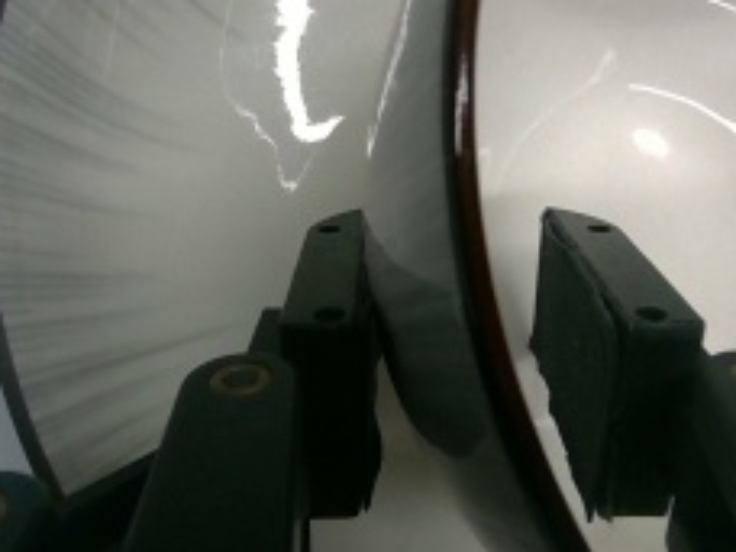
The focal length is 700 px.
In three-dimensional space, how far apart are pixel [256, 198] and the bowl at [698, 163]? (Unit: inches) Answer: 3.5
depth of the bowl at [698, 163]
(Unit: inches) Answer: 5.4
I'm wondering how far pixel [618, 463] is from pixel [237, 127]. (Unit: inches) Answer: 3.0
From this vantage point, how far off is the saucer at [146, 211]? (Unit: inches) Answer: 4.1
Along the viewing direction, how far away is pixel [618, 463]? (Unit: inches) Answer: 3.0
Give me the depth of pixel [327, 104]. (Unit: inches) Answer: 4.7
